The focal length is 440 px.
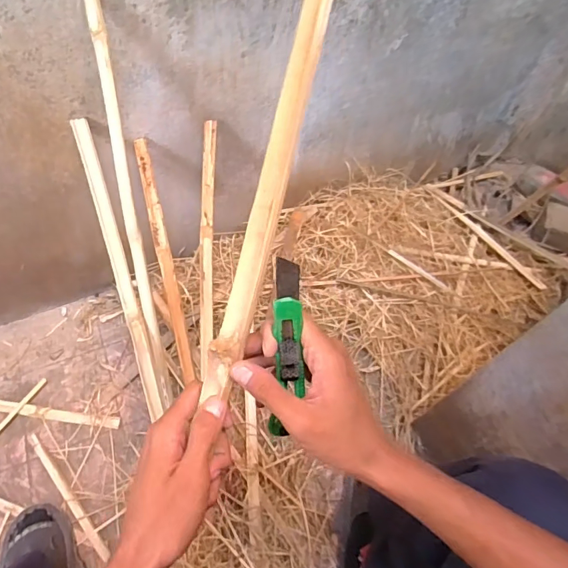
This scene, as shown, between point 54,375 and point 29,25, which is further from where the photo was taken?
point 54,375

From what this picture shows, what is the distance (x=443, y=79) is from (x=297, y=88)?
0.86 metres

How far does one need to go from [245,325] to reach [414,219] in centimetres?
91.3

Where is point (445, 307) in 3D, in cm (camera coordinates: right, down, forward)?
(35.5, 4.4, 108.2)

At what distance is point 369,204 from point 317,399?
878 mm

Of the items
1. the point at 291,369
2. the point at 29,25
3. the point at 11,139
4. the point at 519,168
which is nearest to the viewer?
the point at 291,369

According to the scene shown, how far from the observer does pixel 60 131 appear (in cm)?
68.4

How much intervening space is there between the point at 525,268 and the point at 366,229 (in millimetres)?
418

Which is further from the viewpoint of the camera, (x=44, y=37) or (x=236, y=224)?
(x=236, y=224)

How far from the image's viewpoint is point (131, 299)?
2.474 feet

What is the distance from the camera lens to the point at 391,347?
1.06 metres

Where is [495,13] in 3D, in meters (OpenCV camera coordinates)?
(0.443, -0.583, 0.968)

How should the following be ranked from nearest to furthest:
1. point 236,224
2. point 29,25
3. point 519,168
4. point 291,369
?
point 291,369
point 29,25
point 236,224
point 519,168

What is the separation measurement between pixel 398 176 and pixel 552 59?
47.5 cm

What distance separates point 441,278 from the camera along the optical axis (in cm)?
113.2

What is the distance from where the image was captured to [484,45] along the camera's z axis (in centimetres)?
103.5

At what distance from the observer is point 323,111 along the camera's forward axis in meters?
0.94

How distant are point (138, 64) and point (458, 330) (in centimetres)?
85.7

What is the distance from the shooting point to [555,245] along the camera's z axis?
127.5cm

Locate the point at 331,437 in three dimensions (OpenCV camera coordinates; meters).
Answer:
(0.032, 0.111, 0.346)

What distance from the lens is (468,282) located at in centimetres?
115.2

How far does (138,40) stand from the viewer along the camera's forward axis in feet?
2.07

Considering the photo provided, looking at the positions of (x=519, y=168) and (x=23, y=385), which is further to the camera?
(x=519, y=168)
